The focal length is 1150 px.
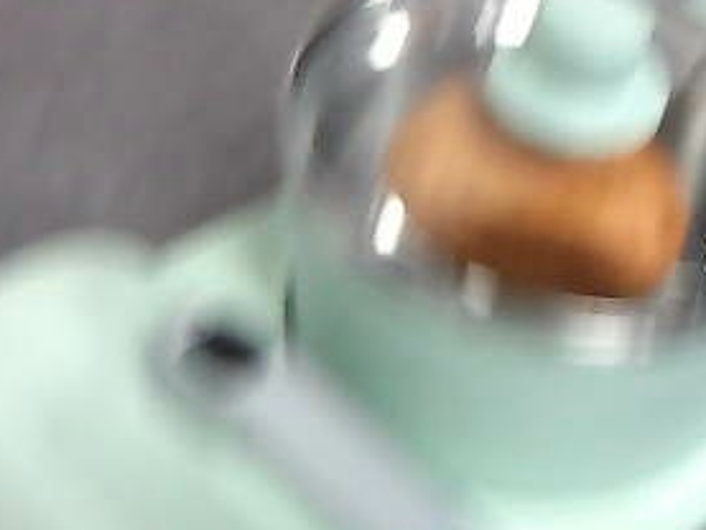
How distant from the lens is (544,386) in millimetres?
293

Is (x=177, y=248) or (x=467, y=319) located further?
(x=177, y=248)

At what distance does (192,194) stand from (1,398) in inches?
7.23

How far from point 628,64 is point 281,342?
11.5 cm

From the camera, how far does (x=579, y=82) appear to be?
0.985ft

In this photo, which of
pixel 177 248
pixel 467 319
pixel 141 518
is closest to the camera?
pixel 467 319

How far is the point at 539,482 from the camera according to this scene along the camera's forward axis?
32.9cm

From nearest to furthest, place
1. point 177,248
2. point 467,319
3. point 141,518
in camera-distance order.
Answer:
point 467,319
point 141,518
point 177,248

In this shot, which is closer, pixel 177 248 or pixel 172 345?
pixel 172 345

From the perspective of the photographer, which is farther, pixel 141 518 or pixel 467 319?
pixel 141 518

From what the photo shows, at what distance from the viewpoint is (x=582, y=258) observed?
31.5 cm

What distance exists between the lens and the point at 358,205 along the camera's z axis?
1.005 feet

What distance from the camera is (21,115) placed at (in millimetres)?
524

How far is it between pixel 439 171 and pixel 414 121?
0.078 ft

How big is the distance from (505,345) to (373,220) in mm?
50

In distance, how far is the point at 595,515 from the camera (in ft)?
1.11

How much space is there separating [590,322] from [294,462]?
79 mm

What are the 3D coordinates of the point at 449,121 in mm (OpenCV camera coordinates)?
(28, -41, 332)

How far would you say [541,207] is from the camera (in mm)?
317

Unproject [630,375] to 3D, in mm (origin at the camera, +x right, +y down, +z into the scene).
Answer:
(71, 28, 290)

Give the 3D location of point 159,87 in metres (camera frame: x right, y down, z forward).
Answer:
(-0.085, -0.079, 0.541)

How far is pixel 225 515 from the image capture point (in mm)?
304

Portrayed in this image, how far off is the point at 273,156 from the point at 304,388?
243 mm
